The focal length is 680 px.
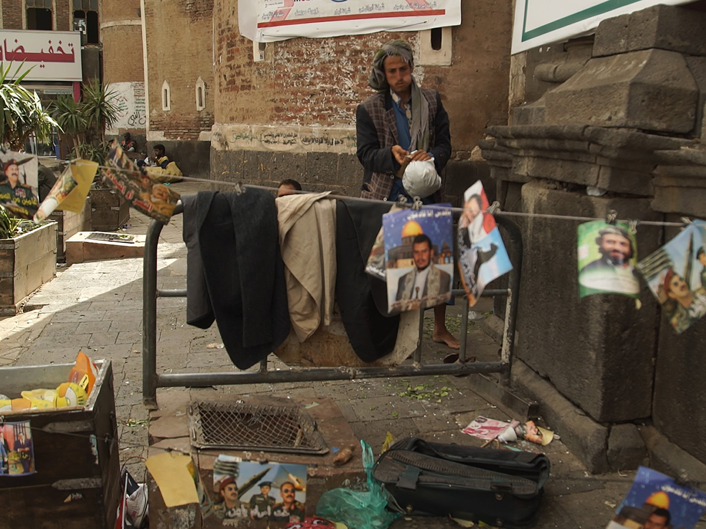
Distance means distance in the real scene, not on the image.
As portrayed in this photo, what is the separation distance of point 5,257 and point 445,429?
468cm

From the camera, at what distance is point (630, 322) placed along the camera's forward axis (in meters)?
3.27

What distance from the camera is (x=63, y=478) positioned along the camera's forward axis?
2702 mm

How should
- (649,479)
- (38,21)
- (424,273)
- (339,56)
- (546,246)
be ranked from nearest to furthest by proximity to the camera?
(649,479)
(424,273)
(546,246)
(339,56)
(38,21)

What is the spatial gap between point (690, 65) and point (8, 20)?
34953mm

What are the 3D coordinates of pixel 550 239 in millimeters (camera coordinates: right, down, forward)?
(1132, -142, 3810)

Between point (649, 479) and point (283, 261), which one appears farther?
point (283, 261)

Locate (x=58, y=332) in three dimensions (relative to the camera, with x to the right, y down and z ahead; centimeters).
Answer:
(-242, 57, 589)

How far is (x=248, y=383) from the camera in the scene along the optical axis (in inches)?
131

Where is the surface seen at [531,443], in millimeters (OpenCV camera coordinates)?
(982, 984, 3651)

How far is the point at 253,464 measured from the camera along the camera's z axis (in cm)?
287

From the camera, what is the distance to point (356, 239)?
3.10 meters

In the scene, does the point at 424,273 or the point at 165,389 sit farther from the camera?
the point at 165,389

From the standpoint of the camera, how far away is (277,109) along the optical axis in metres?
8.39

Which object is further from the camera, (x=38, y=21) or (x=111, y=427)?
(x=38, y=21)

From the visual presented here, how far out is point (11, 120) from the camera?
8.61 meters

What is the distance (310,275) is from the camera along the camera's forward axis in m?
3.07

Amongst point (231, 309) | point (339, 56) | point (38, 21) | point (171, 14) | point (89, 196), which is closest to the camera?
point (231, 309)

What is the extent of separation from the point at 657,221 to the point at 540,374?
1289 mm

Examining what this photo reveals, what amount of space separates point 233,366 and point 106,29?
1059 inches

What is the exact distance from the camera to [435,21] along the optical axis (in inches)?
274

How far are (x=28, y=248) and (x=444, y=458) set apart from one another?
5.41m

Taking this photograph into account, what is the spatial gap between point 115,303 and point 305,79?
3.28 meters
